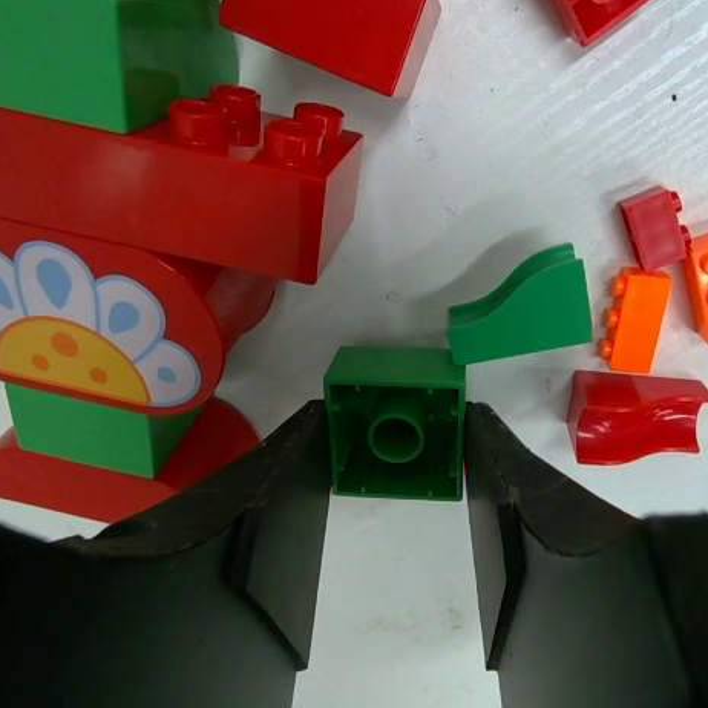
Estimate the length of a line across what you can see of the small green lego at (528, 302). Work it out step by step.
Actual span ≈ 3.2 cm
Edges: (449, 317), (587, 291)
Span in the image = sqrt((587 - 449)^2 + (317 - 291)^2) = 140 px
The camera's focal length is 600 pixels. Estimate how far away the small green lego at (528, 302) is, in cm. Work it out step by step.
Distance = focal length * actual span / span in the image = 600 * 3.2 / 140 = 13.7 cm
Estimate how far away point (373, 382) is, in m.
0.13
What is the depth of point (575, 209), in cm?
13.5
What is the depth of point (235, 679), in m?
0.07
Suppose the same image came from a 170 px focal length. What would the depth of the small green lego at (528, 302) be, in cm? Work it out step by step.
Distance = focal length * actual span / span in the image = 170 * 3.2 / 140 = 3.9 cm
